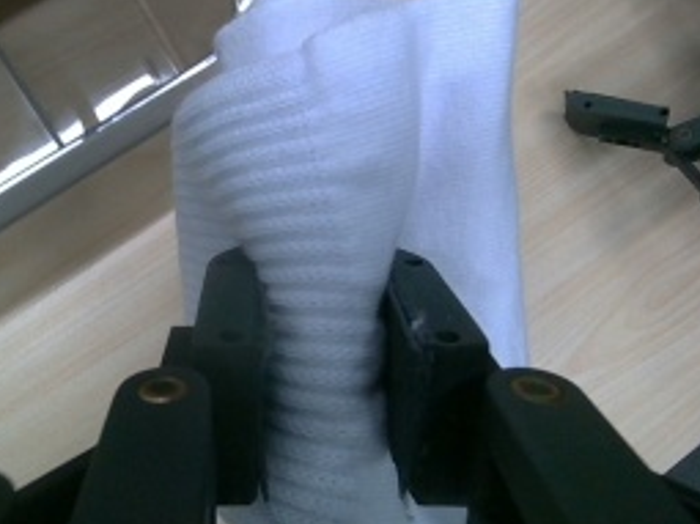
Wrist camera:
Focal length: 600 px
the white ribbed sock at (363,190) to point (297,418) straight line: 3.7 cm
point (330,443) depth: 9.2 cm
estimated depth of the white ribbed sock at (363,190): 9.1 cm
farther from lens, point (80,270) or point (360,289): point (80,270)
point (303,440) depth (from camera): 9.3 cm
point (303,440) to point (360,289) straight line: 2.5 cm
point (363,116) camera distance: 8.9 cm
